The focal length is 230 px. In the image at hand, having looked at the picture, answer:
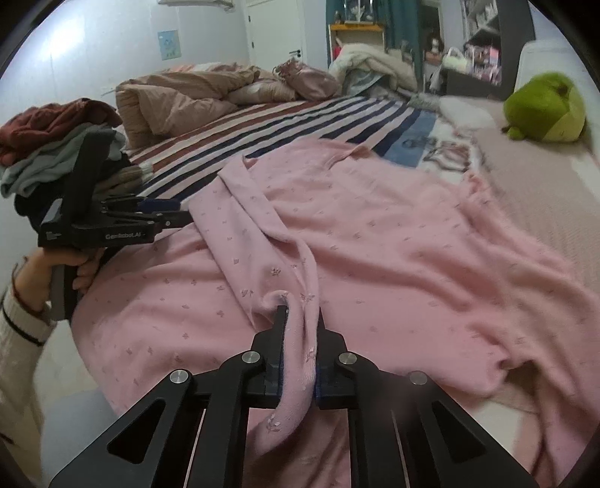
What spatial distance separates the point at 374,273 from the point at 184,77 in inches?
36.54

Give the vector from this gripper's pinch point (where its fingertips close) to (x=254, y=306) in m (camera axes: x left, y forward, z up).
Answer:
(0.028, 0.017, 0.004)

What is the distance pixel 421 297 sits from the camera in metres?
0.146

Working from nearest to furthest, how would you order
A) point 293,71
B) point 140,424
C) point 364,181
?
1. point 140,424
2. point 364,181
3. point 293,71

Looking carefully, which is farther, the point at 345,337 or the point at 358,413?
the point at 345,337

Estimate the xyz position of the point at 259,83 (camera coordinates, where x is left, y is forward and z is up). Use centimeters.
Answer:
(17.1, 86.6, 81.9)

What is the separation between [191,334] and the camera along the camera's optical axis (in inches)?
5.47

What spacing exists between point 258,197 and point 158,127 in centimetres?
66.4

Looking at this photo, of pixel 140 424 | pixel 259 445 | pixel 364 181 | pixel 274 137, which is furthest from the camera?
pixel 274 137

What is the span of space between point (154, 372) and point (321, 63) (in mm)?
3327

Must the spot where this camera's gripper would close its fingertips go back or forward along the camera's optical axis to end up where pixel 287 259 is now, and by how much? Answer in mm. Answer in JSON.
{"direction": "forward", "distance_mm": 41}

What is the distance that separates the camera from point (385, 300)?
15.0 cm

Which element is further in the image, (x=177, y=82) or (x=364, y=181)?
(x=177, y=82)

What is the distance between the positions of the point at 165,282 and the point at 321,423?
6.39 inches

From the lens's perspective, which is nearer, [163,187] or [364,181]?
[364,181]

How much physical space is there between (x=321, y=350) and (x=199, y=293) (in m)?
0.118

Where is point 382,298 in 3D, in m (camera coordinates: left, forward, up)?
(-0.061, 0.152, -0.030)

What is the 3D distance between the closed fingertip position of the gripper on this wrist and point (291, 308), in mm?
18

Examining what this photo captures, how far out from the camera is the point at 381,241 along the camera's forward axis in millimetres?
189

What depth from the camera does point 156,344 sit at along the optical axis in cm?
13.3

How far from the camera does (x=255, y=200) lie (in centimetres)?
21.9

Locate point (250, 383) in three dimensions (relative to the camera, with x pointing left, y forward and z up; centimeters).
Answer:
(1.6, 7.0, -4.4)

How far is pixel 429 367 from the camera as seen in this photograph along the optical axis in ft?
0.334

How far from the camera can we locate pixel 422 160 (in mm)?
346

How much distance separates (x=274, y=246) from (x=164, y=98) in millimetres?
752

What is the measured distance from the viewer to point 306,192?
25.3cm

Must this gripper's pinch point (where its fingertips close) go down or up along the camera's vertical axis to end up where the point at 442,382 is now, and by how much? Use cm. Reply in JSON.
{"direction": "down", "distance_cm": 3.2}
